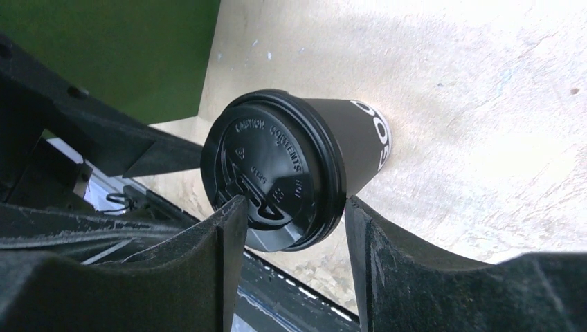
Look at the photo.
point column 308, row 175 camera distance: 13.7 centimetres.
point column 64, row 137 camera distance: 17.0 centimetres.
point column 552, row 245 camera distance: 18.4 centimetres.
